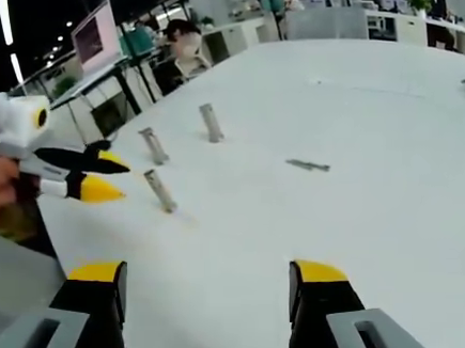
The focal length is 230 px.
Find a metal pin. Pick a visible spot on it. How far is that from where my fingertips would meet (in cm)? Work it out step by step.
Where the fingertips would meet: at (207, 267), depth ≈ 12.5 cm
Metal pin: at (159, 155), depth ≈ 38.2 cm
Forward = object depth − fingertip depth = 38.2 − 12.5 = 25.7 cm
Right of the fingertips ≈ -7.4 cm
Down from the fingertips ≈ -7.7 cm
Total distance = √(forward² + right² + down²) = √(25.7² + (-7.4)² + (-7.7)²) = 27.8 cm
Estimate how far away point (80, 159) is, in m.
0.271
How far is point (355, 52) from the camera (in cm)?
56.0
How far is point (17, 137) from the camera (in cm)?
19.0
